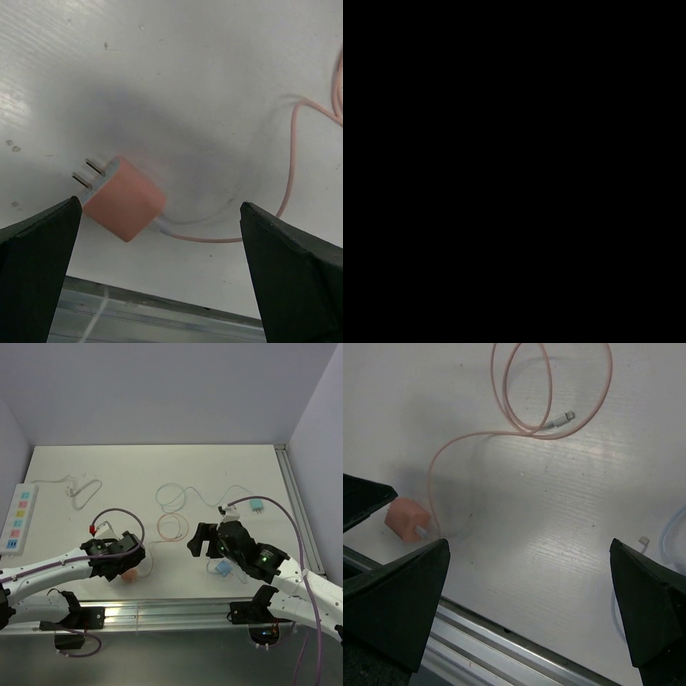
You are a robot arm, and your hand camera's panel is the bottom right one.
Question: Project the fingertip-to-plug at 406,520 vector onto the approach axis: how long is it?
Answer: 127 mm.

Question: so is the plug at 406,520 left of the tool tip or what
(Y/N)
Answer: Y.

